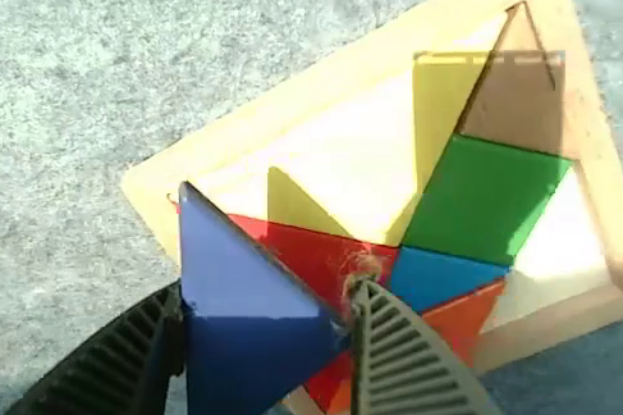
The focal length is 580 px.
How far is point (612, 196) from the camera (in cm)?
16.1
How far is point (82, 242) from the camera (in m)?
0.181
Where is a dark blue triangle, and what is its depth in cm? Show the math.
Pixel: (233, 317)
Endpoints: (187, 322), (337, 315)
Apparent size = sqrt((337 - 187)**2 + (322 - 315)**2) = 150 px
True size ~ 3.1 cm
Distance = focal length * true size / apparent size = 580 * 3.1 / 150 = 12.0 cm
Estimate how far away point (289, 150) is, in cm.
15.6
